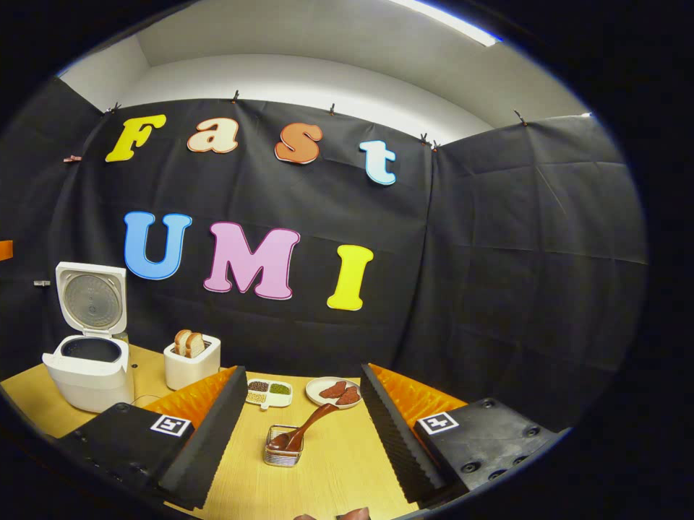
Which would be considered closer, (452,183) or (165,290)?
(165,290)

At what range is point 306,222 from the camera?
3.026ft

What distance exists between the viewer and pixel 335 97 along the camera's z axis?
3.613 feet

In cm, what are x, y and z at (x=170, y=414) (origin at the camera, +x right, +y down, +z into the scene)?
(-7.3, 7.9, 5.7)

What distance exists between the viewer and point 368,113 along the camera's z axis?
1164 mm

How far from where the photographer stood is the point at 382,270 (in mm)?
1021

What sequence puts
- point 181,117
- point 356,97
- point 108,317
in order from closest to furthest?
point 108,317
point 181,117
point 356,97

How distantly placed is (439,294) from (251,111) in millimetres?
1308

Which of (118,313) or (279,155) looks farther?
(279,155)

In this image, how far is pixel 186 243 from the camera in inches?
29.69

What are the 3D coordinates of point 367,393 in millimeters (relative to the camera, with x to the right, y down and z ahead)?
(17, 94, 123)

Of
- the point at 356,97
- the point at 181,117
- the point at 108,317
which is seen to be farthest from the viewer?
the point at 356,97

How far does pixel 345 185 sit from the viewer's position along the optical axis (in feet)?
3.279

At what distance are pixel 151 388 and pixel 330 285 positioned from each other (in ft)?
2.643

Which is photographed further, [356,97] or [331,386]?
[356,97]

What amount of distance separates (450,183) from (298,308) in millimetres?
1003

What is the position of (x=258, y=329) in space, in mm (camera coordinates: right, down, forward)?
(-344, 319, 840)

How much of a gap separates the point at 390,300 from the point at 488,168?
33.14 inches

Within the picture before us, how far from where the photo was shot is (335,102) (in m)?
1.092

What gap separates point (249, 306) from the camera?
0.834 meters

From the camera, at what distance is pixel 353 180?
1.015 metres

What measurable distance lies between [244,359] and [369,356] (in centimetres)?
55.6

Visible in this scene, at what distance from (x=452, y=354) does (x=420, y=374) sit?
0.187 m
